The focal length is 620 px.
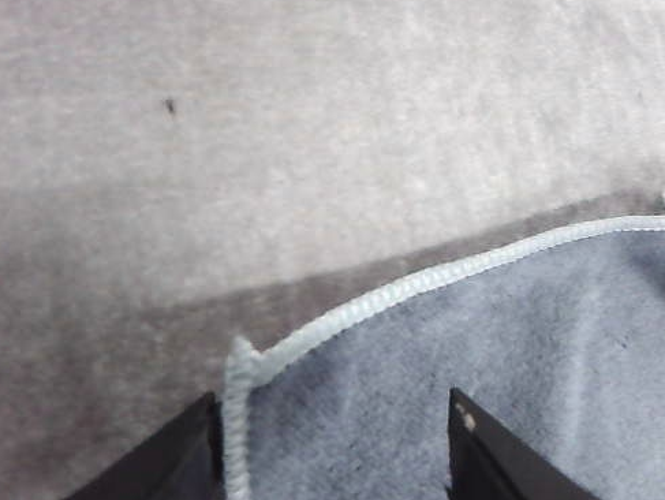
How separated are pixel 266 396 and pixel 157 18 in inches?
3.42

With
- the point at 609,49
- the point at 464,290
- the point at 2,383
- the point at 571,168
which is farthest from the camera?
the point at 609,49

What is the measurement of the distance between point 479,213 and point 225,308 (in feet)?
0.316

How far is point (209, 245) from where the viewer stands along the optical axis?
13.8 cm

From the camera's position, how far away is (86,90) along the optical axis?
0.416 ft

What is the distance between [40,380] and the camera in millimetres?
112

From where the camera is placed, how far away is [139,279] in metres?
0.127

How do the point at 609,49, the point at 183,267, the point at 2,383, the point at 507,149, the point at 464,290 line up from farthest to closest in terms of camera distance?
the point at 609,49
the point at 507,149
the point at 464,290
the point at 183,267
the point at 2,383

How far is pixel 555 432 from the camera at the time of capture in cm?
20.0

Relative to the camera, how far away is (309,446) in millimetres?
141

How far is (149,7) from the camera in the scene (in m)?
0.139

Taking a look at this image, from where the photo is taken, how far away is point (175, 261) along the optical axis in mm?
132

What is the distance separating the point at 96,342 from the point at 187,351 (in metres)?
0.019

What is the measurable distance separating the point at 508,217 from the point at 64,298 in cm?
14.3

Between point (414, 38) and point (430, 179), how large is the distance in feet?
0.145

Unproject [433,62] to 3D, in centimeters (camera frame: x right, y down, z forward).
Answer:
(3.2, -5.9, 19.6)

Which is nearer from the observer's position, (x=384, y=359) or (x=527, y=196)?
(x=384, y=359)

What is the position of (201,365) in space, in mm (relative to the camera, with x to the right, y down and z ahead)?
(-28, 25, 132)

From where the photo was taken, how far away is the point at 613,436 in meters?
0.220

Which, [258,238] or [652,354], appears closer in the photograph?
[258,238]

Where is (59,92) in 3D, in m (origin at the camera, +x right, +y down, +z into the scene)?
(-0.054, -0.031, 0.123)

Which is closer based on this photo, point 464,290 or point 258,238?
point 258,238

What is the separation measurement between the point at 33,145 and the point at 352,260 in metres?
0.079
